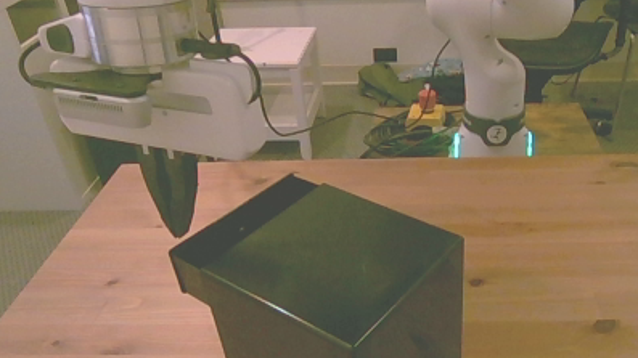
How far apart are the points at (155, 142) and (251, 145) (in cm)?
9.4
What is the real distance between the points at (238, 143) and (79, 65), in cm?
15.1
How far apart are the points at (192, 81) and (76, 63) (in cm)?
10.8
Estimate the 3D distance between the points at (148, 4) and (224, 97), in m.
0.090
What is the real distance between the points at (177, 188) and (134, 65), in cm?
12.4
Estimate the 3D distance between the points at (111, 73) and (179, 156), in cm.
8.7
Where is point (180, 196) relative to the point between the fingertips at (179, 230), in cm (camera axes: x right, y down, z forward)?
1.3, -3.2, -3.3
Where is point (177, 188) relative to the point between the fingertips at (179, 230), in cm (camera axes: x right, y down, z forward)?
1.3, -4.0, -4.0
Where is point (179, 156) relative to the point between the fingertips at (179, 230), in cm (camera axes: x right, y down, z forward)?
2.0, -6.7, -5.7
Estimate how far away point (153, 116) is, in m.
0.533
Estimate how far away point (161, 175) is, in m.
0.574
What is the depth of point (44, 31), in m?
0.516
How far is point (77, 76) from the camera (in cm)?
54.7
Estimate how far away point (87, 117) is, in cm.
56.1
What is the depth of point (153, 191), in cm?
58.3
